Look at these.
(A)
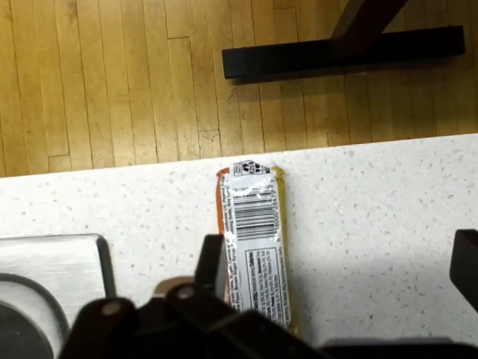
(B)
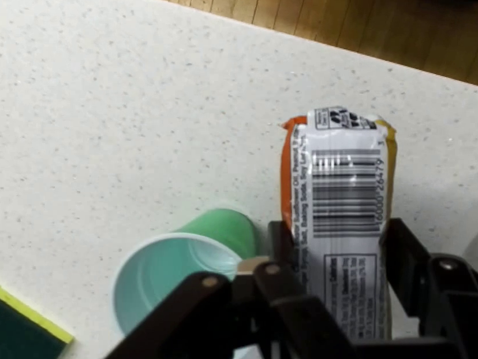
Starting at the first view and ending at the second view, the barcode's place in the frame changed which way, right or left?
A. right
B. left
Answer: A
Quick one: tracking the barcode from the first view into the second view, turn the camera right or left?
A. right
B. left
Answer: A
